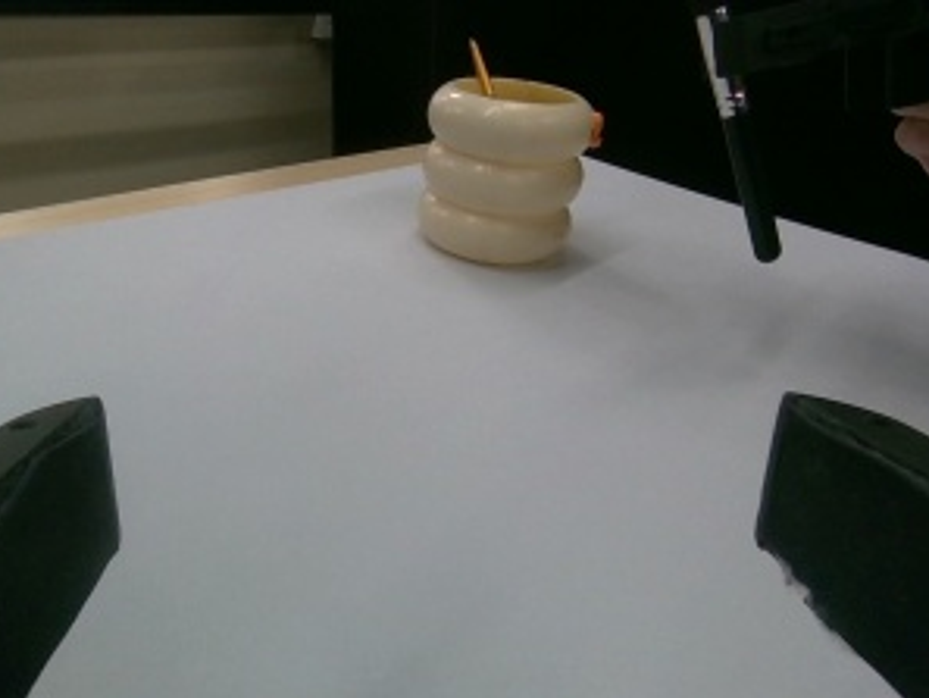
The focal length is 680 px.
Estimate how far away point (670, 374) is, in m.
0.341
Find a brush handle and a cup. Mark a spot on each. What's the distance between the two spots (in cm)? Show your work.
Brush handle: at (749, 179), depth ≈ 30.9 cm
Cup: at (498, 173), depth ≈ 39.9 cm
Offset in the image plane ≈ 10.2 cm
Depth offset = 39.9 - 30.9 = 9.0 cm
Total distance = √(offset in the image plane² + depth offset²) = √(10.2² + 9.0²) = 13.6 cm
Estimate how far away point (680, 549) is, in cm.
24.1
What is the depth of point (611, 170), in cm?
64.1
